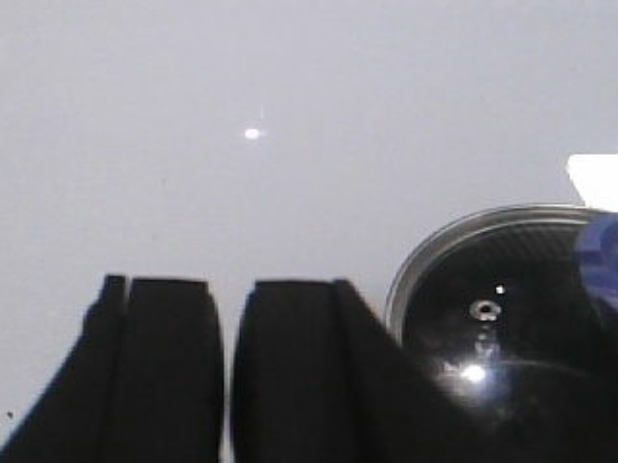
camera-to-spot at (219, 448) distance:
3 inches
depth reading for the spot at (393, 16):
28 inches
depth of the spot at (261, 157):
23 inches
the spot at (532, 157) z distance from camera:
24 inches
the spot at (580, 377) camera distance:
13 inches
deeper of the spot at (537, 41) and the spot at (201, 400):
The spot at (537, 41)
